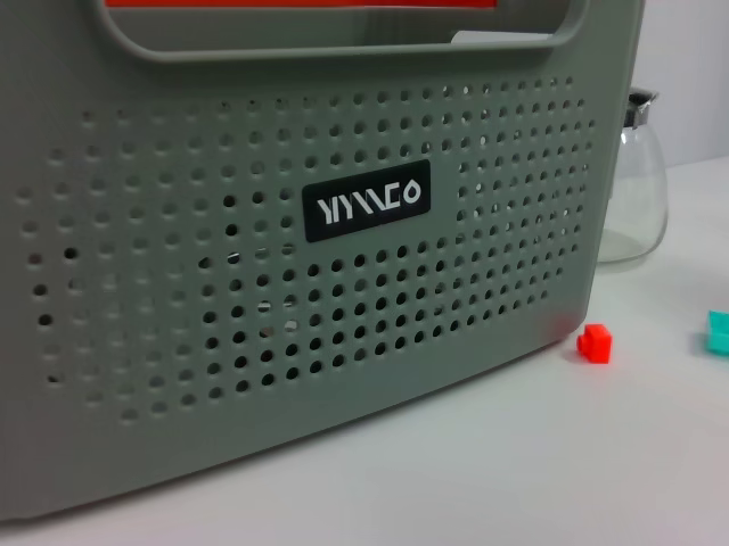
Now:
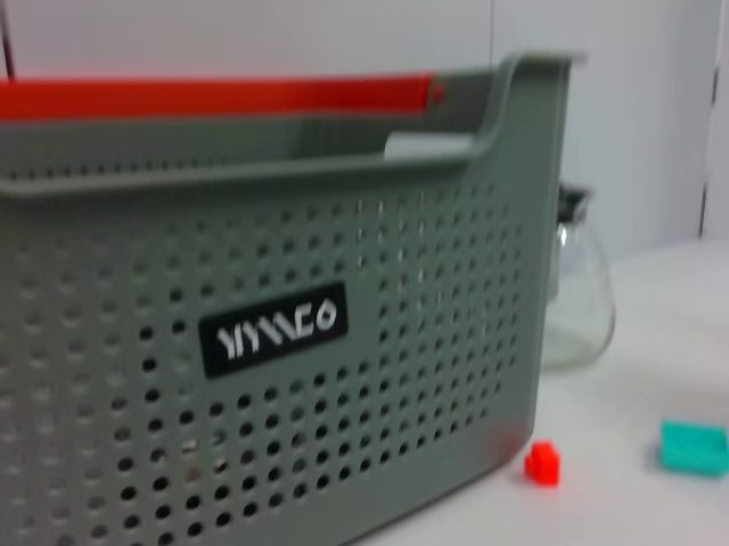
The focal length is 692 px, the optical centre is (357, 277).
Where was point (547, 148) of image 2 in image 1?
[625, 40]
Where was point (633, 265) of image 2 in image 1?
[686, 174]
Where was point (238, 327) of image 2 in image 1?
[335, 197]
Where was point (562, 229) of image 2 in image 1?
[624, 128]
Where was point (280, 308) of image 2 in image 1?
[372, 184]
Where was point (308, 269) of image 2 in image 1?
[398, 147]
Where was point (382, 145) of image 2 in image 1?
[449, 40]
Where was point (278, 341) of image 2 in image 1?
[369, 212]
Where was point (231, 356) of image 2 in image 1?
[329, 223]
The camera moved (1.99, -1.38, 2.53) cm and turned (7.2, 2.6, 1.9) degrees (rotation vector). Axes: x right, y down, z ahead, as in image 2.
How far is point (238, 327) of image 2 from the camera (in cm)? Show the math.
Match in image 1: (335, 197)
Lens distortion: small
Without the rotation = (335, 197) rotated by (-7.2, -2.6, -1.9) degrees = (303, 286)
Disparity in x = 303 - 238 = 65 px
Pixels from centre = 303 - 357 = -54 px
Depth = (focal length * move right - pixels from centre * move ahead) / disparity = (692 * 1.99 - (-54) * 2.53) / 65 = (1377.08 - (-136.62)) / 65 = 1513.7 / 65 = 23.3 cm
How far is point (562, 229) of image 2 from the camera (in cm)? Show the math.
Match in image 1: (624, 128)
Lens distortion: small
Without the rotation = (624, 128) rotated by (-7.2, -2.6, -1.9) degrees = (580, 211)
Disparity in x = 580 - 562 = 18 px
Pixels from centre = 580 - 357 = 223 px
Depth = (focal length * move right - pixels from centre * move ahead) / disparity = (692 * 1.99 - 223 * 2.53) / 18 = (1377.08 - 564.19) / 18 = 812.89 / 18 = 45.2 cm
